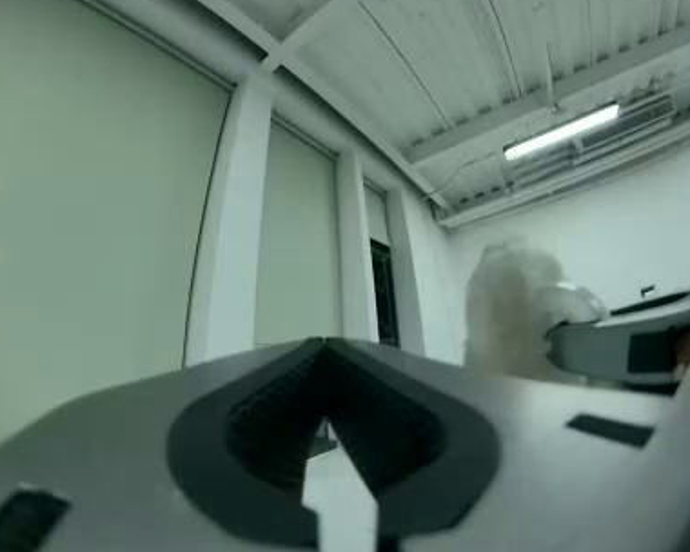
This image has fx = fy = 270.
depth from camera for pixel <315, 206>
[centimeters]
184.5 cm or so.

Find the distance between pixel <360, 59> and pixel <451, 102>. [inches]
They're about 38.2 in apart.

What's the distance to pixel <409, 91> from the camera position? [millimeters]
It's 1877 mm away.

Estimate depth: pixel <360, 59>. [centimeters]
Close to 155.1 cm.

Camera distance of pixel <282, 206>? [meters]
Approximately 1.581 m.

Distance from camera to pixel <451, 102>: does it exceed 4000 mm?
Nope

